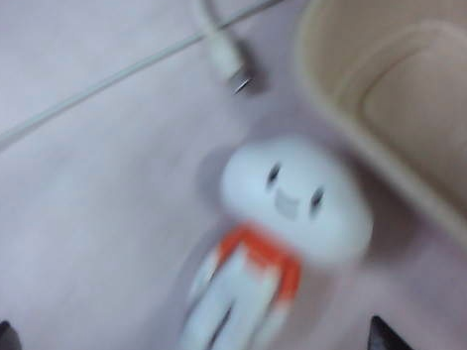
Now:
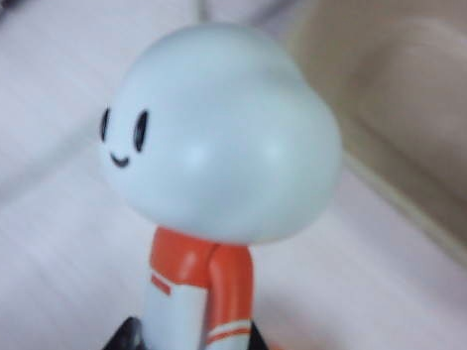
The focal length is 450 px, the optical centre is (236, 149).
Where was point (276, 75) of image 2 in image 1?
moved
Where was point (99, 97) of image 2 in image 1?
[75, 66]
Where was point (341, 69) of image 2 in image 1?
[350, 64]
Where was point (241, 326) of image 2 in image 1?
moved
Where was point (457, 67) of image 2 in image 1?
out of view
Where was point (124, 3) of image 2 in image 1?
out of view
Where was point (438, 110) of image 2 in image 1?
[451, 117]
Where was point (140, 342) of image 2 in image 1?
on the gripper
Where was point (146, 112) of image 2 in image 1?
moved
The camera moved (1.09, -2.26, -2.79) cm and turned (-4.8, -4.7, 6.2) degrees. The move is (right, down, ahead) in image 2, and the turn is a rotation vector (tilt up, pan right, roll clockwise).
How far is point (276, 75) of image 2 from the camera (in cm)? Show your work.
In image 1: it moved, so can't triangulate
Depth by eye ≈ 7.7 cm
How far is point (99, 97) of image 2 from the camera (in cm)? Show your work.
In image 1: (75, 66)
Lens distortion: small
With the camera's turn undone = (75, 66) rotated by (4.8, 4.7, -6.2) degrees = (103, 45)
Parallax in y = 45 − 97 = -52 px
Pixels from centre = 45 − 149 = -104 px
Depth = (focal length × move down − pixels from centre × move ahead) / parallax = (450 × (-2.26) − (-104) × (-2.79)) / (-52) = (-1017 − 290.16) / (-52) = -1307.16 / (-52) = 25.1 cm
